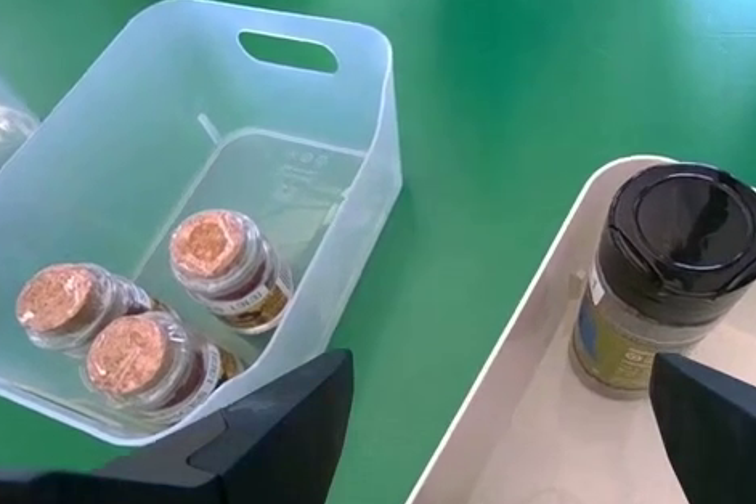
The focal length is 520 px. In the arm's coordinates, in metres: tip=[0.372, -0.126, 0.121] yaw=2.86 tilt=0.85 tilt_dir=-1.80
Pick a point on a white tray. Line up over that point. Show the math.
White tray: pixel (551, 466)
Spot straight below the gripper: (487, 475)
Error right in the image ≈ 0.027 m
Error up in the image ≈ 0.004 m
Image right, in the arm's axes = (cos(yaw), sin(yaw)) = (cos(2.86), sin(2.86)) = (-0.961, 0.278)
Image up, in the arm's axes = (-sin(yaw), cos(yaw)) = (-0.278, -0.961)
Move = error right * image right + error up * image up = 0.027 * (-0.961, 0.278) + 0.004 * (-0.278, -0.961) = (-0.027, 0.004) m
New position = tip + move = (0.372, -0.126) + (-0.027, 0.004) = (0.345, -0.122) m
Length of the move = sqrt((-0.027)^2 + 0.004^2) = 0.027 m
Already lined up (within 0.02 m)? 0.027 >= 0.02, so no
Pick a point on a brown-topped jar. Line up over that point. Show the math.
Brown-topped jar: pixel (233, 275)
Spot straight below the gripper: (487, 475)
Error right in the image ≈ -0.101 m
Error up in the image ≈ 0.071 m
Image right, in the arm's axes = (cos(yaw), sin(yaw)) = (cos(2.86), sin(2.86)) = (-0.961, 0.278)
Image up, in the arm's axes = (-sin(yaw), cos(yaw)) = (-0.278, -0.961)
Move = error right * image right + error up * image up = -0.101 * (-0.961, 0.278) + 0.071 * (-0.278, -0.961) = (0.077, -0.096) m
New position = tip + move = (0.372, -0.126) + (0.077, -0.096) = (0.449, -0.222) m
Length of the move = sqrt(0.077^2 + (-0.096)^2) = 0.123 m
Already lined up (within 0.02 m)? 0.123 >= 0.02, so no
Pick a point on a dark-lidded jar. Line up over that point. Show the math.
Dark-lidded jar: pixel (689, 233)
Spot straight below the gripper: (487, 475)
Error right in the image ≈ 0.057 m
Error up in the image ≈ 0.045 m
Image right, in the arm's axes = (cos(yaw), sin(yaw)) = (cos(2.86), sin(2.86)) = (-0.961, 0.278)
Image up, in the arm's axes = (-sin(yaw), cos(yaw)) = (-0.278, -0.961)
Move = error right * image right + error up * image up = 0.057 * (-0.961, 0.278) + 0.045 * (-0.278, -0.961) = (-0.067, -0.027) m
New position = tip + move = (0.372, -0.126) + (-0.067, -0.027) = (0.305, -0.153) m
Length of the move = sqrt((-0.067)^2 + (-0.027)^2) = 0.072 m
Already lined up (within 0.02 m)? 0.072 >= 0.02, so no
